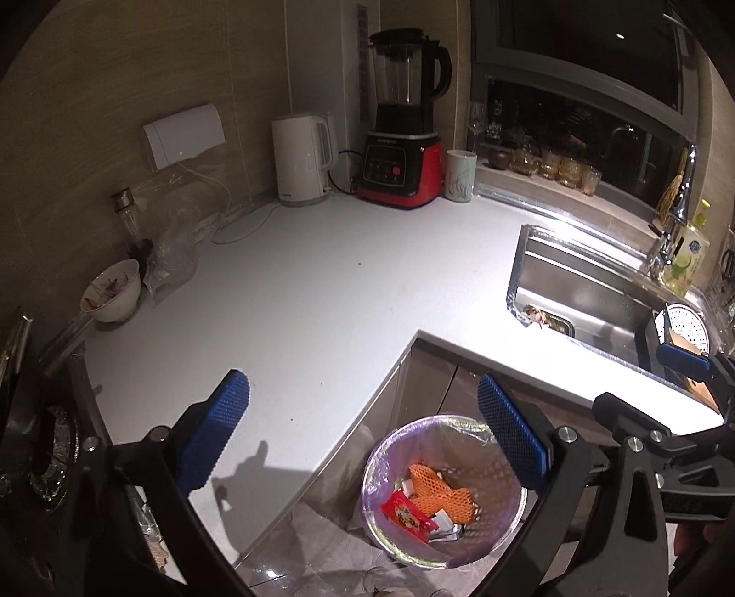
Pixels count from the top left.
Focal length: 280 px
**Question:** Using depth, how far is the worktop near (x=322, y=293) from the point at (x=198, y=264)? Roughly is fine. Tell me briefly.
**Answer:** Estimated: 317 millimeters.

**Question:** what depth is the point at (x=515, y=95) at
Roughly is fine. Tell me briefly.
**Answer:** Approximately 647 millimeters.

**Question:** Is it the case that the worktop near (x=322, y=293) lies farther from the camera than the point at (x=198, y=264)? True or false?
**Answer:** false

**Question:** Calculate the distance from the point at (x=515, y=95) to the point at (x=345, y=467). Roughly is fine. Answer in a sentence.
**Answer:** That's roughly 1091 millimeters.

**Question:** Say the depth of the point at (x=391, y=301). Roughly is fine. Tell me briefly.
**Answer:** Depth: 437 millimeters.

